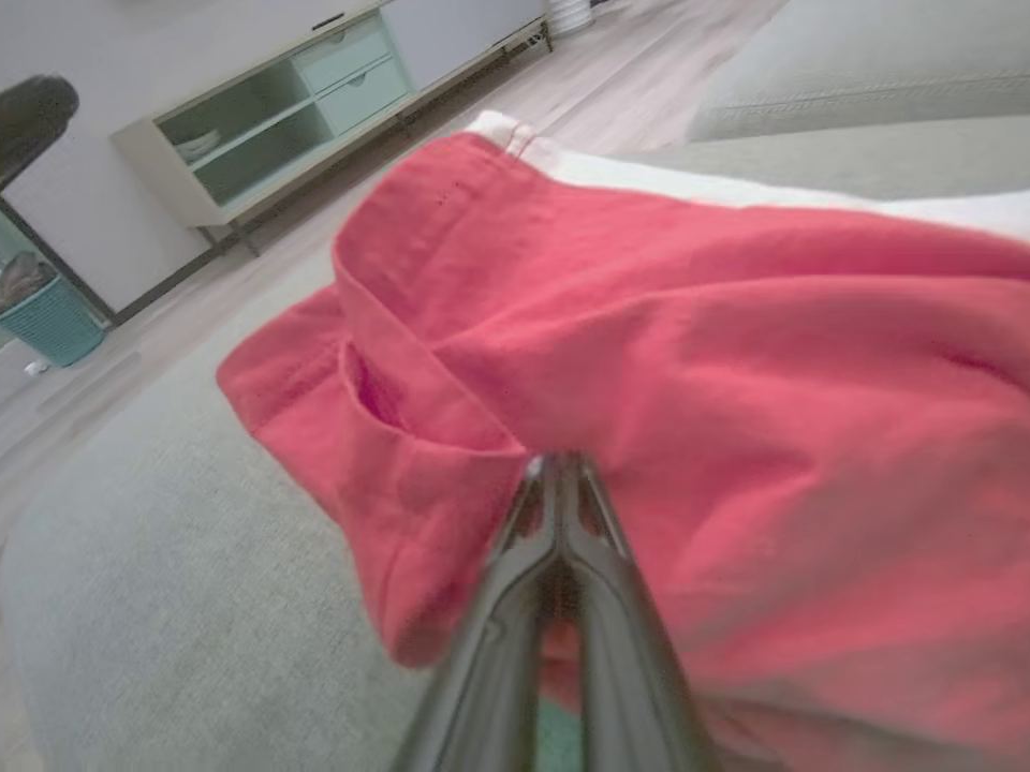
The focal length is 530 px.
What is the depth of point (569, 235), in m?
0.131
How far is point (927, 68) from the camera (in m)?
0.385
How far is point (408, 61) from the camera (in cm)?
212.7
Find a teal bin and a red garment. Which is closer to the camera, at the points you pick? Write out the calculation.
Teal bin: pixel (50, 323), depth ≈ 168.6 cm
Red garment: pixel (808, 362), depth ≈ 9.1 cm
Comparison: 9.1 < 168.6
Answer: red garment
